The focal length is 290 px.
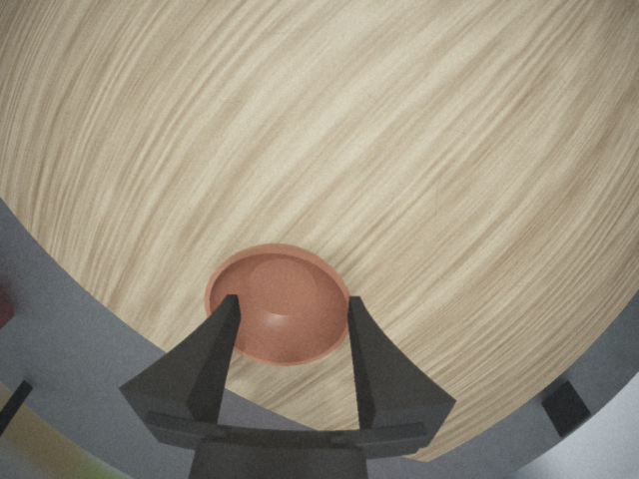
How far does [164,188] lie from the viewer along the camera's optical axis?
14.7cm

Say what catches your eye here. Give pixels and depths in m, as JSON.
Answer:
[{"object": "bowl", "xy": [283, 303], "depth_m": 0.174}]

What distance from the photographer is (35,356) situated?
1.24 m

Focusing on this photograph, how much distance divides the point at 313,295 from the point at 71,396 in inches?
102.40

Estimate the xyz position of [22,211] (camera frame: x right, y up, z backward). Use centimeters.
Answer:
(-25.2, 2.4, -14.8)

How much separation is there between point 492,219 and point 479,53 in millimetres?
100

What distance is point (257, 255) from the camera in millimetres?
154

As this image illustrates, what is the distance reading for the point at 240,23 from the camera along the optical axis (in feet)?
0.37

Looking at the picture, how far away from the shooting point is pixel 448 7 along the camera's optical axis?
10.7 centimetres

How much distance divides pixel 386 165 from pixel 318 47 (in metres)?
0.07

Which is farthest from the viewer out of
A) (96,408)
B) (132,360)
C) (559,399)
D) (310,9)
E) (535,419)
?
(535,419)

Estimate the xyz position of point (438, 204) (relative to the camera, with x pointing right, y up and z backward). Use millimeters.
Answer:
(68, 20, -153)

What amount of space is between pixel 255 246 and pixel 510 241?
0.529ft

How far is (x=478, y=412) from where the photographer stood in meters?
0.25

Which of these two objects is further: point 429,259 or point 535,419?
point 535,419

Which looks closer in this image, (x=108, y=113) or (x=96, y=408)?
(x=108, y=113)

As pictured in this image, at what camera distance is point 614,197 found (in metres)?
0.15

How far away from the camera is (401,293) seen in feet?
0.58
